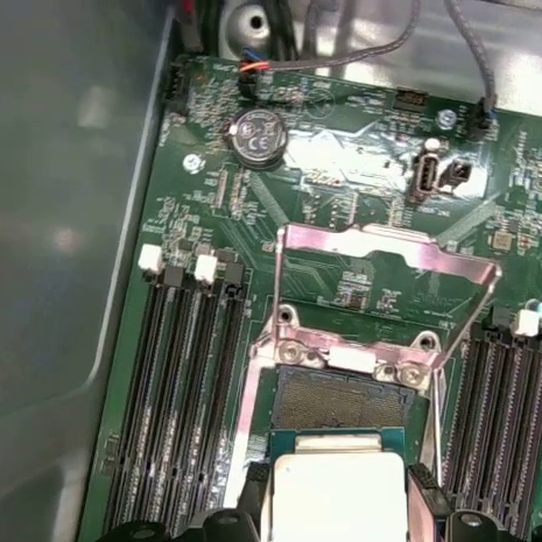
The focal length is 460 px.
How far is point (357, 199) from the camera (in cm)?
18.0
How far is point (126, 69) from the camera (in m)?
0.15
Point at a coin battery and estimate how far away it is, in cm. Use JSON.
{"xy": [259, 135], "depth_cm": 17.5}
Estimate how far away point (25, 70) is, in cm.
10.7
